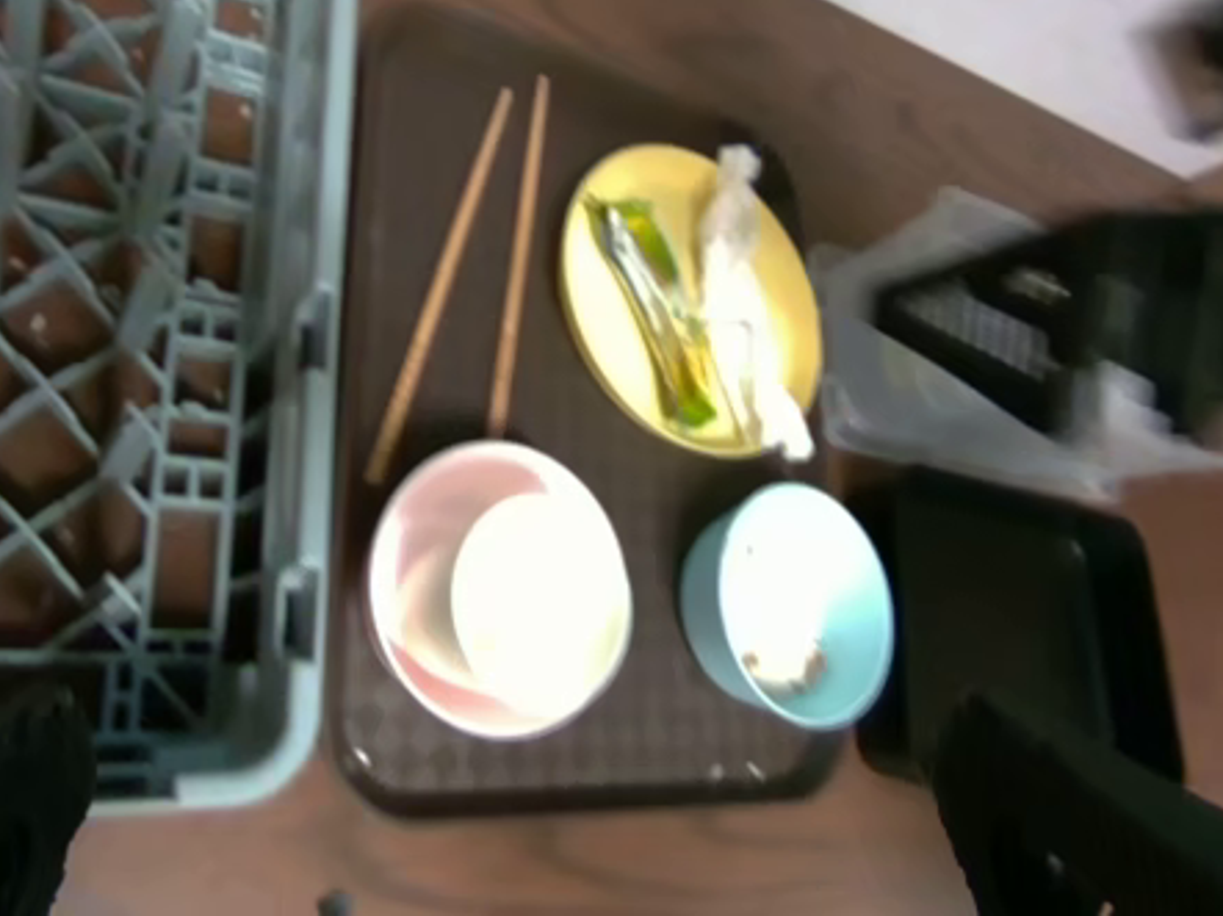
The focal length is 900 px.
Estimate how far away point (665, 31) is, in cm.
58.3
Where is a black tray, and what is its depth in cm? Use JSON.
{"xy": [665, 745], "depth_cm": 44.4}
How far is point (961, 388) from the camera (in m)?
0.540
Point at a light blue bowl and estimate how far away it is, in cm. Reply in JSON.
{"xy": [787, 518], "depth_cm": 48.7}
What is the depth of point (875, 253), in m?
0.563
